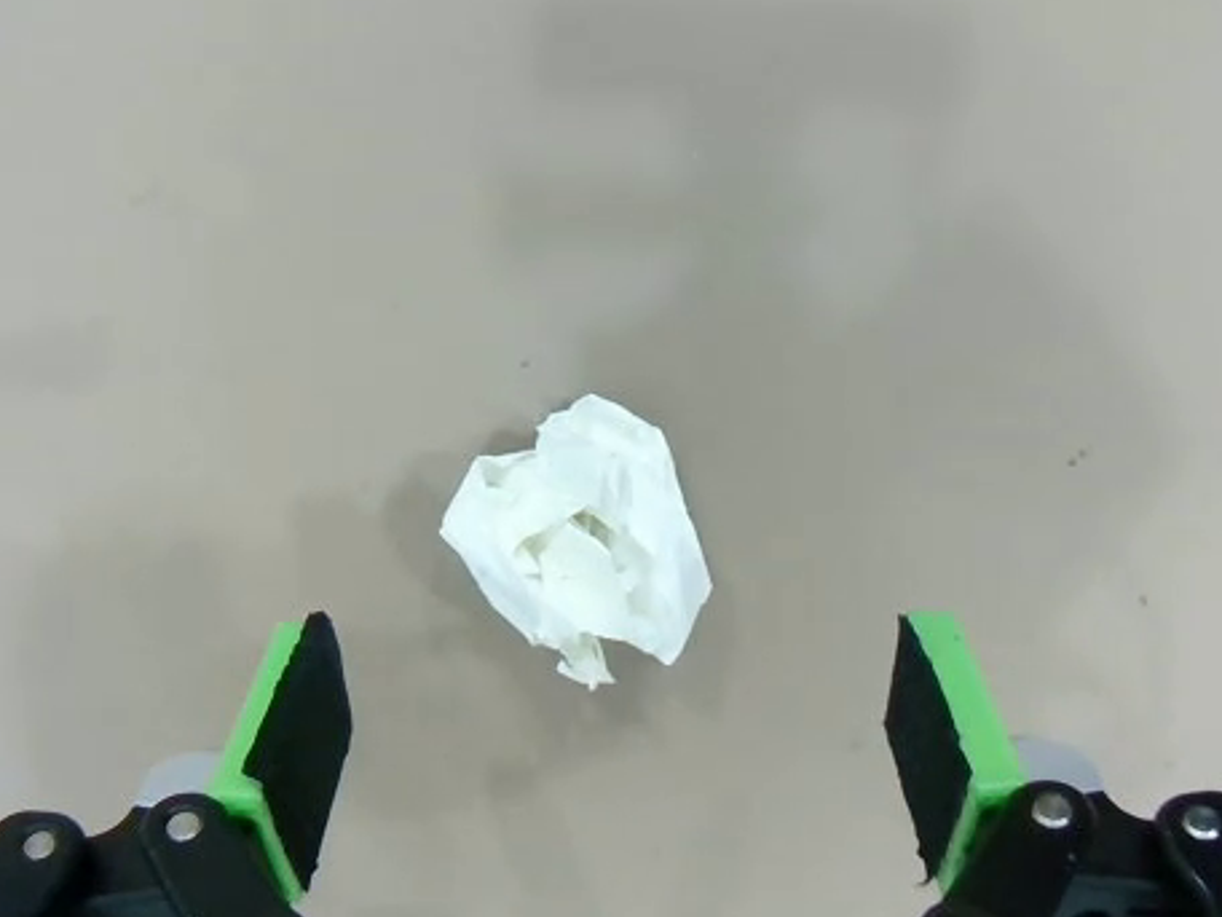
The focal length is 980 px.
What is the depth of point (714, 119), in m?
0.173
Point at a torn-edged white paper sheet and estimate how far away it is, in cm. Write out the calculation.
Pixel: (574, 537)
Edges: (532, 451), (654, 656)
Size in pixels = sqrt((654 - 532)**2 + (656 - 451)**2) = 239 px
Physical size ~ 4.3 cm
Distance = focal length * physical size / size in pixels = 980 * 4.3 / 239 = 17.6 cm
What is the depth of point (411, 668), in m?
0.192
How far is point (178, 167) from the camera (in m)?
0.180
